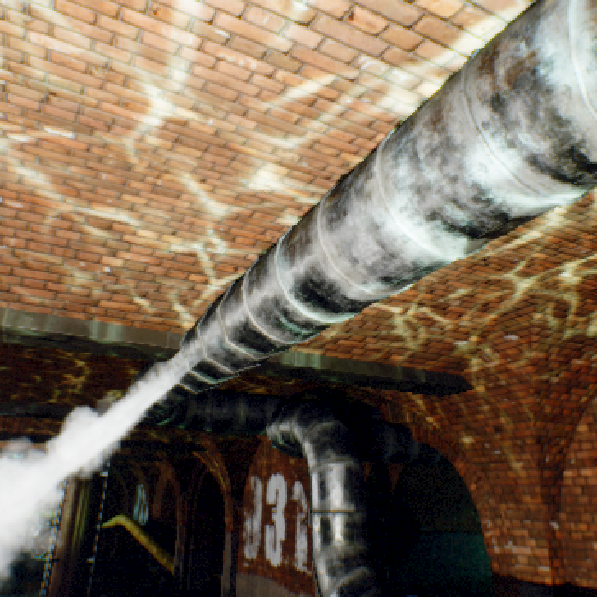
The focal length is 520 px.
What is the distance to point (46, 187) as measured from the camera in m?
3.06

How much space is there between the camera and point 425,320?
16.0 feet

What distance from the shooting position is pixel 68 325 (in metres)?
4.31

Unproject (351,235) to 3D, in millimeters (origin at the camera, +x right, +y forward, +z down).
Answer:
(239, 2324, -287)

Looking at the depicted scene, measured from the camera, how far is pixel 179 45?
2.05 metres

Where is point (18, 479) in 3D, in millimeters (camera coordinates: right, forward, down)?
(-15174, 29349, 9760)

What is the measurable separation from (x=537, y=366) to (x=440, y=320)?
4.20 feet

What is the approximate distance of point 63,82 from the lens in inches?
90.5

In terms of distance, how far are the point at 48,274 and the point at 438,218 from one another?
9.84 feet

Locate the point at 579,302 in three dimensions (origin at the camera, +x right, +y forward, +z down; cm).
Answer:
(250, 462, 3)

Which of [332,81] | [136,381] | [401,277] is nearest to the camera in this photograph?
[332,81]

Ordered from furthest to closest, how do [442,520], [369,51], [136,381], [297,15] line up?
[442,520] > [136,381] > [369,51] > [297,15]

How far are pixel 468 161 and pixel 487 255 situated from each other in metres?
2.27

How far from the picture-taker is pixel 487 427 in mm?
6294

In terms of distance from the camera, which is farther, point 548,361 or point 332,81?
point 548,361

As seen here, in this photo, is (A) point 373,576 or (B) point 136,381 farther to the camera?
(B) point 136,381

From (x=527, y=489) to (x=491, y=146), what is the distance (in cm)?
555

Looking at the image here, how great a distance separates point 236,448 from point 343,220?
12.6 m

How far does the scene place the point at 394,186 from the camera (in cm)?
203

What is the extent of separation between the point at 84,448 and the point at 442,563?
1145cm

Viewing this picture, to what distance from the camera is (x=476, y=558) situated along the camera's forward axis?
57.1ft

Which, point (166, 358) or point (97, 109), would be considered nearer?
point (97, 109)

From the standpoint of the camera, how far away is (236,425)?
8065 mm
